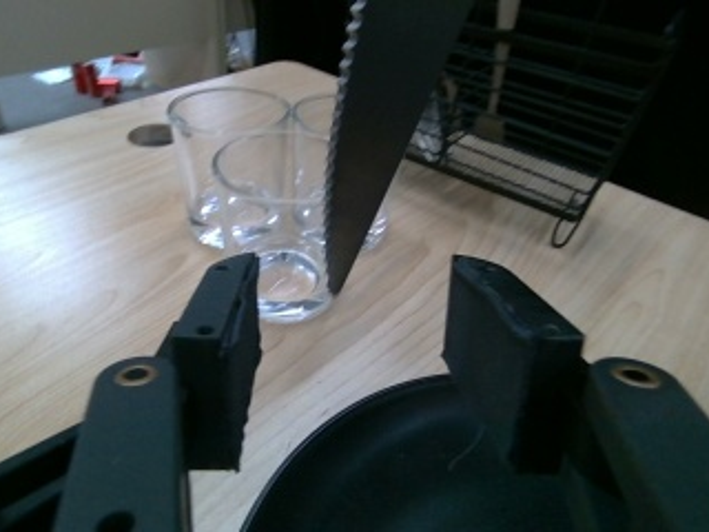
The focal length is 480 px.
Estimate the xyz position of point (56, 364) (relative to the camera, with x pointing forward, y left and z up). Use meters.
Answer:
(0.229, 0.150, -0.050)

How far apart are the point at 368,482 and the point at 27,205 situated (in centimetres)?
30.7

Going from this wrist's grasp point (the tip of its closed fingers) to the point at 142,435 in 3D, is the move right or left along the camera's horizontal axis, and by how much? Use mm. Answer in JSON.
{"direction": "left", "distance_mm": 25}

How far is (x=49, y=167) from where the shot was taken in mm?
367

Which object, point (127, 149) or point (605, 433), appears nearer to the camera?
point (605, 433)

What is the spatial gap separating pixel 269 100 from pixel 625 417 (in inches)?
11.49

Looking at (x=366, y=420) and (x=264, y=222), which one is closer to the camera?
(x=366, y=420)

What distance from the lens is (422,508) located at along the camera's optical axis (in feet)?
0.626

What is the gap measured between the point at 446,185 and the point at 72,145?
32.4cm

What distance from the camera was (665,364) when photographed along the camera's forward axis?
28.4cm

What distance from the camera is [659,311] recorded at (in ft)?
1.047

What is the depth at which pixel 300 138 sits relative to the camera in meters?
0.268

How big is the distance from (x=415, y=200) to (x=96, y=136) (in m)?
0.289

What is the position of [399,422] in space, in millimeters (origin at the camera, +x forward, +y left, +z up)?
(198, -18, -63)

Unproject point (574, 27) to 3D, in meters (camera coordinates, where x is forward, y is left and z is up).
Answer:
(0.342, -0.150, 0.164)

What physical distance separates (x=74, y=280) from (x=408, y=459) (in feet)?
0.715

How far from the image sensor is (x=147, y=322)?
0.258 meters

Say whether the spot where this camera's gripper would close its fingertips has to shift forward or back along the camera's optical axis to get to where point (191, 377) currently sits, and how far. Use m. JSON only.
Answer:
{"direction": "back", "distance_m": 0.041}

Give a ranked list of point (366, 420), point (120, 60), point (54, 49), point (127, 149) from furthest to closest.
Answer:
point (120, 60) > point (54, 49) > point (127, 149) > point (366, 420)

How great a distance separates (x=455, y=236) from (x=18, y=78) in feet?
8.272

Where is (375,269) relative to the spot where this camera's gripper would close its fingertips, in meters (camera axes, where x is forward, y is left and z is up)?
(0.203, -0.014, 0.005)

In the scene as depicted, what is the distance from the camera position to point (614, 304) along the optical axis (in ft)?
1.046

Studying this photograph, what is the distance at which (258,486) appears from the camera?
19.9 centimetres

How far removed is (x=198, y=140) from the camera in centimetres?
26.2

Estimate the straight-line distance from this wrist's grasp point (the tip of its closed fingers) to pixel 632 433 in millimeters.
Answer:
65

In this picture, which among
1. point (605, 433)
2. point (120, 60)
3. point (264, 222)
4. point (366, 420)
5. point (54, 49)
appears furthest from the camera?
point (120, 60)

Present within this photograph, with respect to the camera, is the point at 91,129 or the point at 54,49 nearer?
the point at 91,129
